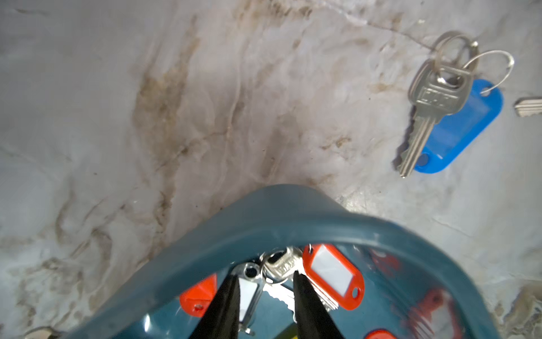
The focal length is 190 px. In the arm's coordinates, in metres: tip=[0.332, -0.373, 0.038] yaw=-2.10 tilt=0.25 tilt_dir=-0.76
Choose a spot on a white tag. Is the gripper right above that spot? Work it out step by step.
White tag: pixel (247, 293)
Where the gripper would land: (266, 258)
Gap right in the image ≈ -0.012 m
Gap up in the image ≈ -0.017 m
Image right, in the arm's axes = (cos(yaw), sin(yaw)) = (cos(-2.10), sin(-2.10)) = (-0.505, -0.863)
Image up, in the arm's axes = (-sin(yaw), cos(yaw)) = (0.863, -0.505)
Move = gap right · image right + gap up · image up = -0.012 · (-0.505, -0.863) + (-0.017) · (0.863, -0.505) = (-0.009, 0.019) m
Goal = tip + move = (0.332, -0.373) + (-0.009, 0.019) = (0.323, -0.354) m
Length of the move = √((-0.009)² + 0.019²) = 0.021 m
Lined up (within 0.02 m)? 0.021 ≥ 0.02, so no
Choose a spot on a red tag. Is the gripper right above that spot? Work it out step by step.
Red tag: pixel (333, 278)
Where the gripper would land: (266, 258)
Gap right in the image ≈ 0.038 m
Gap up in the image ≈ -0.007 m
Image right, in the arm's axes = (cos(yaw), sin(yaw)) = (cos(-2.10), sin(-2.10)) = (-0.505, -0.863)
Image up, in the arm's axes = (-sin(yaw), cos(yaw)) = (0.863, -0.505)
Move = gap right · image right + gap up · image up = 0.038 · (-0.505, -0.863) + (-0.007) · (0.863, -0.505) = (-0.025, -0.029) m
Goal = tip + move = (0.332, -0.373) + (-0.025, -0.029) = (0.307, -0.402) m
Length of the move = √((-0.025)² + (-0.029)²) = 0.038 m
Lined up (within 0.02 m)? 0.038 ≥ 0.02, so no
